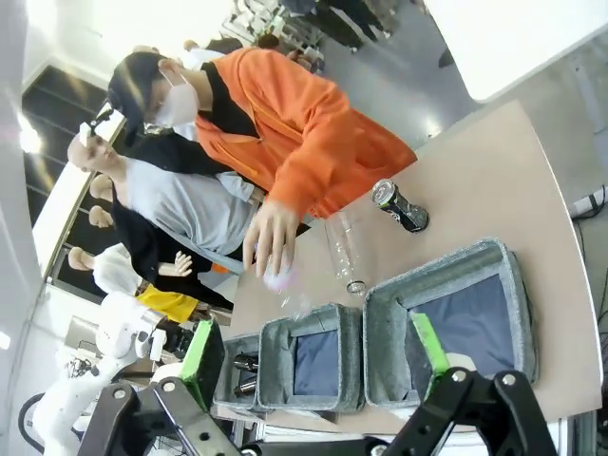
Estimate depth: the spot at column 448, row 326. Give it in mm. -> 555 mm
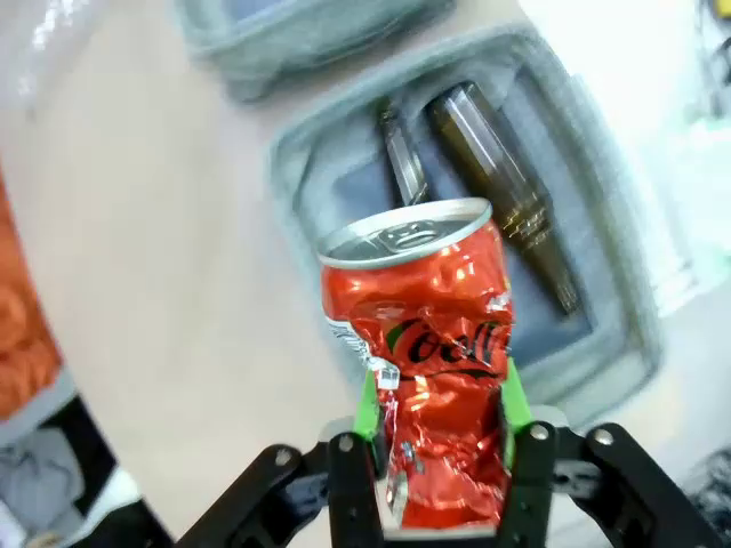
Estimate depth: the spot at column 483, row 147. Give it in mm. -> 279 mm
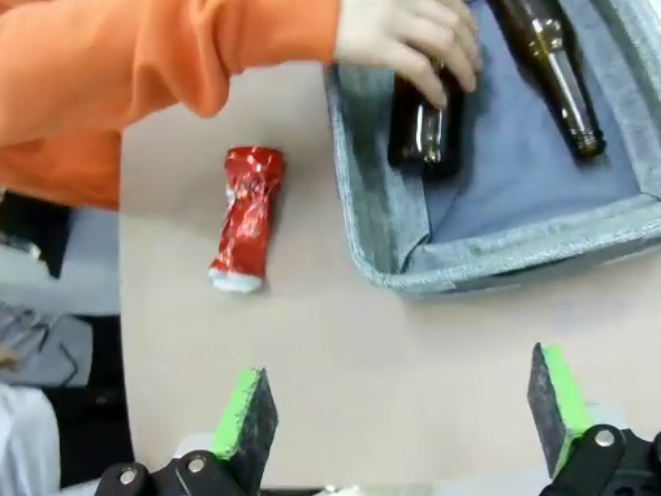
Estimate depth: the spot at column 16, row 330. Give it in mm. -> 938 mm
